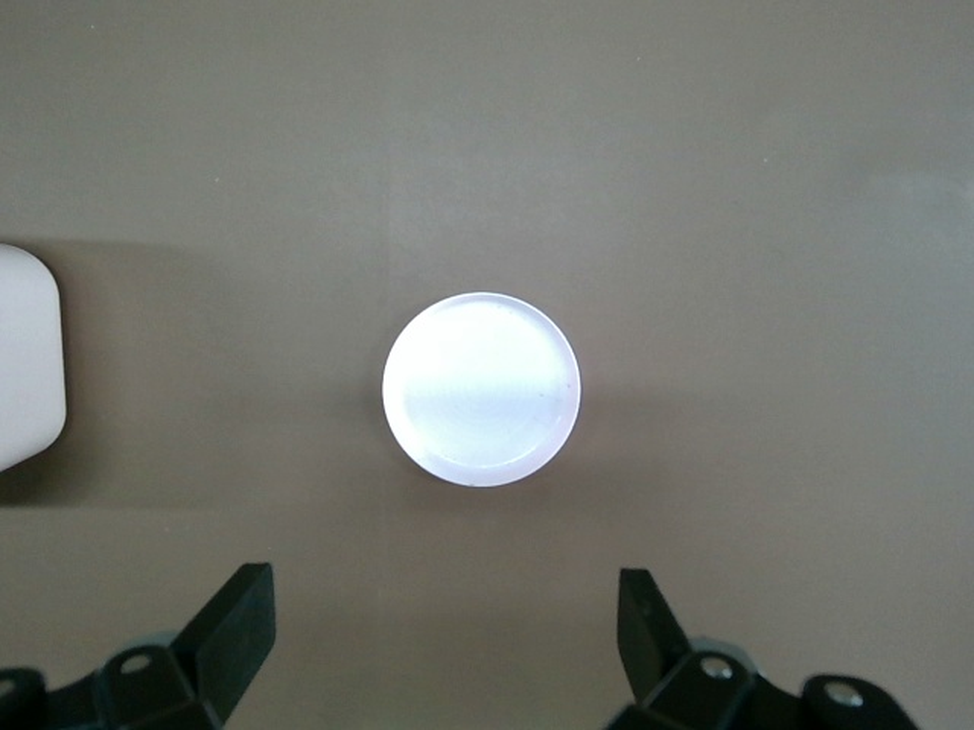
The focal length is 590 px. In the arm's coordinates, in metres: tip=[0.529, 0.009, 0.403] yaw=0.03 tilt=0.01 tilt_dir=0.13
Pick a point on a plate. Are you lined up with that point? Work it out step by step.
Plate: at (481, 384)
Going straight down, the gripper lands at: (471, 381)
Gap right in the image ~ 0.009 m
Gap up in the image ~ -0.003 m
Image right, in the arm's axes = (cos(yaw), sin(yaw)) = (cos(0.03), sin(0.03)) = (1.000, 0.030)
Image up, in the arm's axes = (-sin(yaw), cos(yaw)) = (-0.030, 1.000)
Move = gap right * image right + gap up * image up = 0.009 * (1.000, 0.030) + (-0.003) * (-0.030, 1.000) = (0.009, -0.003) m
Goal = tip + move = (0.529, 0.009) + (0.009, -0.003) = (0.538, 0.006) m
Distance to move = sqrt(0.009**2 + (-0.003)**2) = 0.009 m
Lined up (within 0.02 m)? 0.009 < 0.02, so yes
